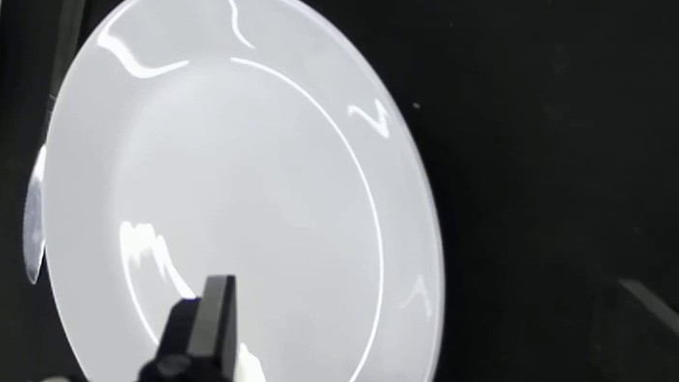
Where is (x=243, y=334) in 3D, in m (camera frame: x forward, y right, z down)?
(0.240, -0.036, 0.053)

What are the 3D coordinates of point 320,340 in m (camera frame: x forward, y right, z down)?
(0.218, -0.007, 0.050)

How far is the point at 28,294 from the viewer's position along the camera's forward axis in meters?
0.34

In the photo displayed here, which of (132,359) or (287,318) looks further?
(132,359)

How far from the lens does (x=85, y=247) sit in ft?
0.91

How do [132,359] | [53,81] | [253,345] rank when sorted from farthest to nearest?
[53,81], [132,359], [253,345]

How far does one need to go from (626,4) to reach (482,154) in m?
0.05

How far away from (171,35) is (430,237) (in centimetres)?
12.0

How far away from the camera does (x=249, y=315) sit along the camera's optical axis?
23.6cm

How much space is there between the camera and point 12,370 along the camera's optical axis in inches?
14.11

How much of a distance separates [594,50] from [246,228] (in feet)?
0.41

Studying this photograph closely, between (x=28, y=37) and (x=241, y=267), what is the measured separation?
0.17 meters

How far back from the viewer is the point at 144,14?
235 millimetres

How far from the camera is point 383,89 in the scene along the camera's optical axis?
0.612 ft

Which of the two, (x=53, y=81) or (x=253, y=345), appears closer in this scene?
(x=253, y=345)

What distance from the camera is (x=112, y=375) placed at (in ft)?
0.90

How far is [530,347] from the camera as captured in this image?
186 mm

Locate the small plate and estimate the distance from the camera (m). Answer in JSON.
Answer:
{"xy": [256, 161], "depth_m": 0.225}
